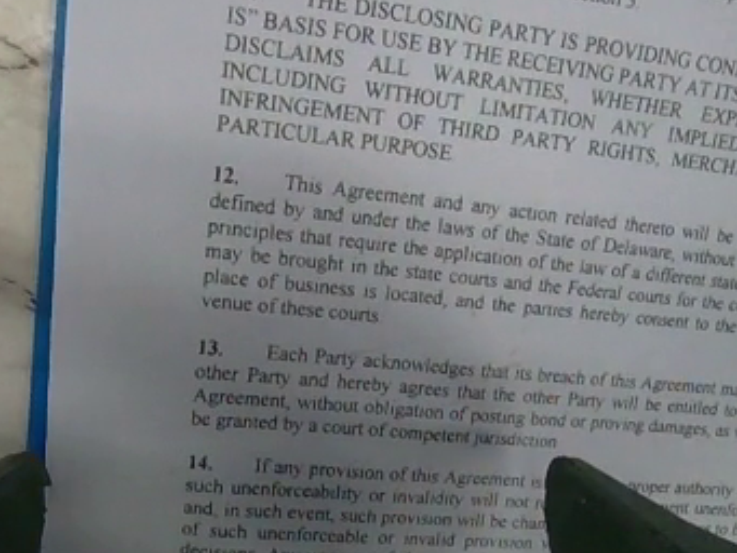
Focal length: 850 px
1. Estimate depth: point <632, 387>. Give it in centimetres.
~17.6 centimetres
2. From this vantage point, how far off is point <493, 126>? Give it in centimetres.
~16.3 centimetres
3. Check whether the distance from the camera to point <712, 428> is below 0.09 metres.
Nope
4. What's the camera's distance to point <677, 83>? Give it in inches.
~6.7 inches
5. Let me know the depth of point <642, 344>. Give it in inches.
~6.9 inches
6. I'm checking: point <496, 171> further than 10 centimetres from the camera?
Yep
